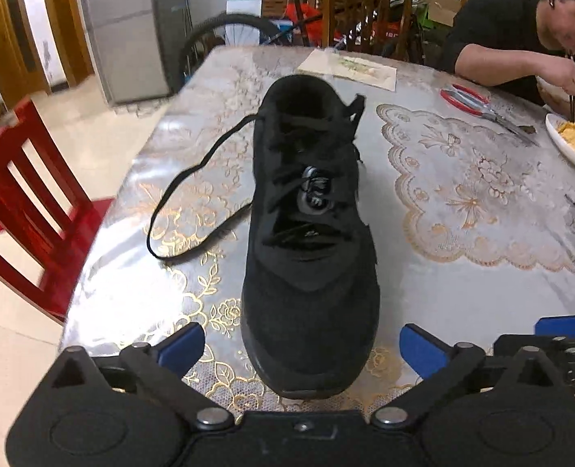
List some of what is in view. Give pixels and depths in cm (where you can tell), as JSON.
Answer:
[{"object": "black low-top sneaker", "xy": [311, 261], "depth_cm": 17.7}, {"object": "round dining table", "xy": [437, 277], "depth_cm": 25.9}, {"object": "red wooden chair", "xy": [22, 204]}, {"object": "pale printed paper sheet", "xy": [352, 68], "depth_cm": 51.8}]

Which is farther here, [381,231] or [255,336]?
[381,231]

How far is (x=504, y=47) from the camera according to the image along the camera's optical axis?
49.3 centimetres

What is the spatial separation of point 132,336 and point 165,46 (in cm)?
193.4

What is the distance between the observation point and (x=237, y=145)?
36.3 cm

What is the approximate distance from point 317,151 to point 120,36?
1.979 meters

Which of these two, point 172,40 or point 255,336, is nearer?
point 255,336

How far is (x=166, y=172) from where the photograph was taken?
1.101 feet

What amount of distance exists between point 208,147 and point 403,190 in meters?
0.241

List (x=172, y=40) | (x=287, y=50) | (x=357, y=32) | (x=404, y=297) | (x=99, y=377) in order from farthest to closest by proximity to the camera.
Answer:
(x=172, y=40) → (x=357, y=32) → (x=287, y=50) → (x=404, y=297) → (x=99, y=377)

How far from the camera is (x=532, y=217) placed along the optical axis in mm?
311

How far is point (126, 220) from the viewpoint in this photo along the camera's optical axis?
0.960 ft

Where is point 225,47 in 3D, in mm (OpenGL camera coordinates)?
(-145, 427, -588)

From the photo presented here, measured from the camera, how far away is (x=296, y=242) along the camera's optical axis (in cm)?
18.3

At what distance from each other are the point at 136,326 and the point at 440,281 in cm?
27.7

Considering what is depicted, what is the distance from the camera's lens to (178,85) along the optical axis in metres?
1.406

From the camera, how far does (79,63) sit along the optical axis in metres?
2.065

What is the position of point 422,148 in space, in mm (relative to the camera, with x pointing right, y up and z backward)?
(182, 118, -374)
